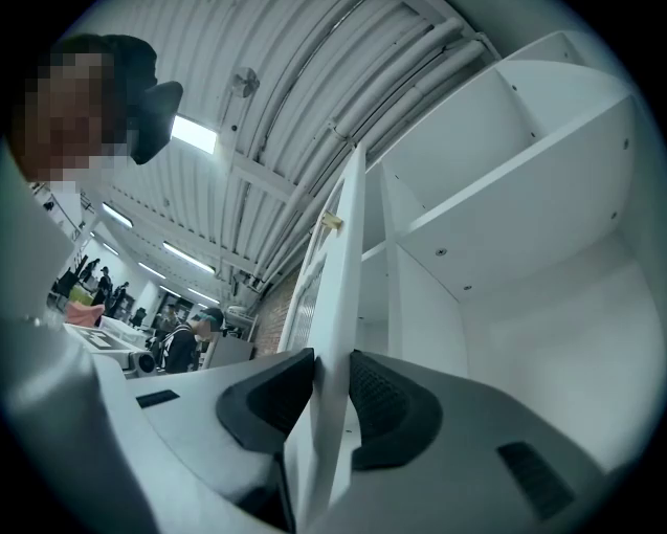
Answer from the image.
Of the spot at (272, 247) and the small knob at (331, 221), the one farther from the camera is the spot at (272, 247).
The distance separating the spot at (272, 247) and the small knob at (331, 221) is roughly 1.804 metres.
The distance separating the spot at (418, 306) and the spot at (252, 294) is roughly 3.782 metres.
The camera is separated from the spot at (235, 370) by 0.063 metres.
